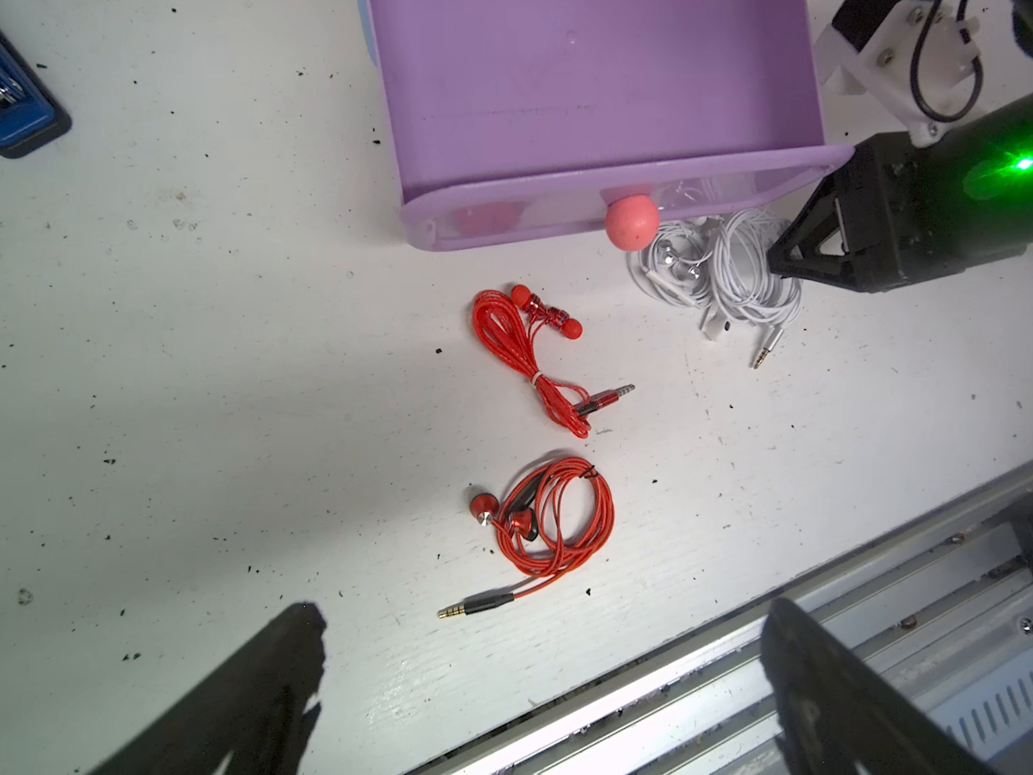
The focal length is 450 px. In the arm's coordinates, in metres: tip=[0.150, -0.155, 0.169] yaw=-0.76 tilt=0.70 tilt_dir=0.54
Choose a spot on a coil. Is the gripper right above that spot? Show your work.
Coil: pixel (562, 519)
Spot straight below the gripper: (480, 527)
Gap right in the picture ≈ 0.047 m
Gap up in the picture ≈ 0.001 m
Picture right, in the arm's axes = (cos(yaw), sin(yaw)) = (cos(-0.76), sin(-0.76)) = (0.725, -0.689)
Picture up, in the arm's axes = (-sin(yaw), cos(yaw)) = (0.689, 0.725)
Move = gap right × picture right + gap up × picture up = 0.047 × (0.725, -0.689) + 0.001 × (0.689, 0.725) = (0.035, -0.032) m
New position = tip + move = (0.150, -0.155) + (0.035, -0.032) = (0.185, -0.187) m
Length of the move = √(0.035² + (-0.032)²) = 0.047 m
Lined up (within 0.02 m)? 0.047 ≥ 0.02, so no
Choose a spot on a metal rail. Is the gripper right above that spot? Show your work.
Metal rail: pixel (882, 618)
Spot straight below the gripper: (480, 527)
Gap right in the picture ≈ 0.259 m
Gap up in the picture ≈ -0.062 m
Picture right, in the arm's axes = (cos(yaw), sin(yaw)) = (cos(-0.76), sin(-0.76)) = (0.725, -0.689)
Picture up, in the arm's axes = (-sin(yaw), cos(yaw)) = (0.689, 0.725)
Move = gap right × picture right + gap up × picture up = 0.259 × (0.725, -0.689) + (-0.062) × (0.689, 0.725) = (0.145, -0.223) m
New position = tip + move = (0.150, -0.155) + (0.145, -0.223) = (0.295, -0.378) m
Length of the move = √(0.145² + (-0.223)²) = 0.266 m
Lined up (within 0.02 m)? 0.266 ≥ 0.02, so no
